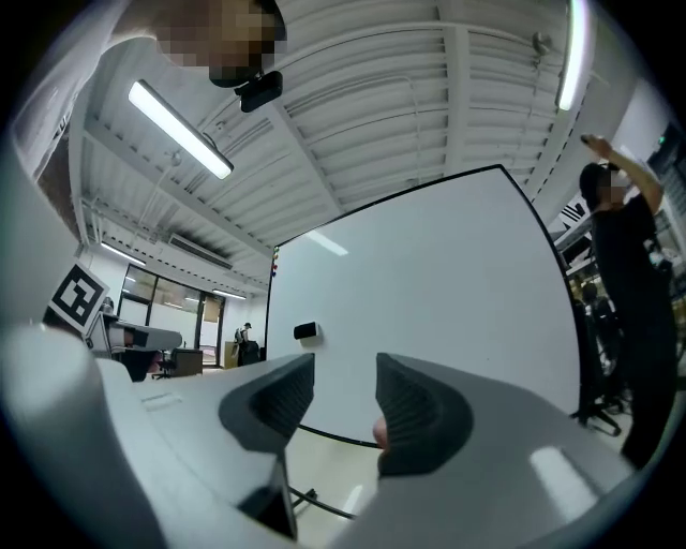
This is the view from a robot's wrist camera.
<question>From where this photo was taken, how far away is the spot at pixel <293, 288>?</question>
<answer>It's about 74.0 cm away.</answer>
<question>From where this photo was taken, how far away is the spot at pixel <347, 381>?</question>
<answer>It's about 47.5 cm away.</answer>
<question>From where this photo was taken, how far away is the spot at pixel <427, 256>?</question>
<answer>It's about 48.1 cm away.</answer>
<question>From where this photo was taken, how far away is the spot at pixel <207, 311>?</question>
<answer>It's about 451.9 cm away.</answer>
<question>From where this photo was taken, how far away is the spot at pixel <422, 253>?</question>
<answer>It's about 49.1 cm away.</answer>
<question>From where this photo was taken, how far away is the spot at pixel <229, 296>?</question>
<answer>It's about 525.2 cm away.</answer>
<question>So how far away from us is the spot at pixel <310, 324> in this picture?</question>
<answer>I'd estimate 59.5 cm.</answer>
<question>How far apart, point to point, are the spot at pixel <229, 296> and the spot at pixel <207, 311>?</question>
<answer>About 97.9 cm.</answer>
